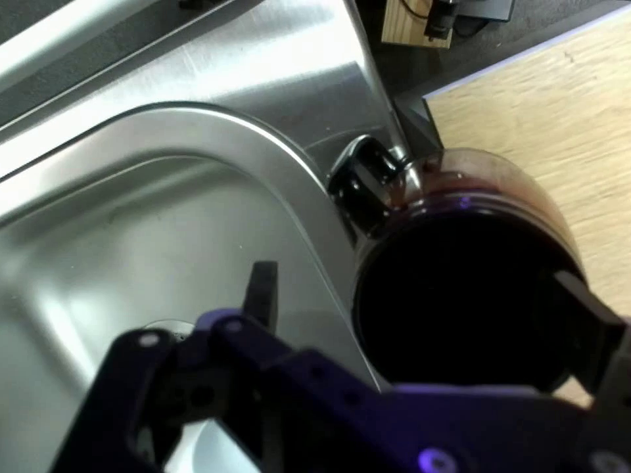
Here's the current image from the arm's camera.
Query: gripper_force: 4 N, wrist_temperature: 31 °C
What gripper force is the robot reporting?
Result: 4 N
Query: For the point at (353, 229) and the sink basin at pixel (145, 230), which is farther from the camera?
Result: The sink basin at pixel (145, 230)
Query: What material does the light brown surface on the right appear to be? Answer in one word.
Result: Wood
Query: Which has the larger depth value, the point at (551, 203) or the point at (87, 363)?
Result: The point at (87, 363)
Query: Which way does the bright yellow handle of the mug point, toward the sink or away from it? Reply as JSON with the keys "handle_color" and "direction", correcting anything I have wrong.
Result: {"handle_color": "black, not bright yellow", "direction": "toward the sink"}
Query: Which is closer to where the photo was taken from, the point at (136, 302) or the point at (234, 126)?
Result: The point at (234, 126)
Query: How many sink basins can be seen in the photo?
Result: There is one sink basin.
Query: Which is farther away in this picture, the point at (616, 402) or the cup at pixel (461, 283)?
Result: The cup at pixel (461, 283)
